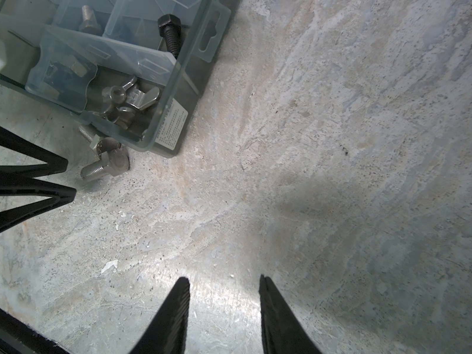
jaw tips to the black screw at column 171, row 30 forward along the approach axis ... 0.171 m
sideways move to the black screw at column 171, row 30 ... left 0.046 m
up-down alignment to the black screw at column 171, row 30, tool frame ... up 0.118 m
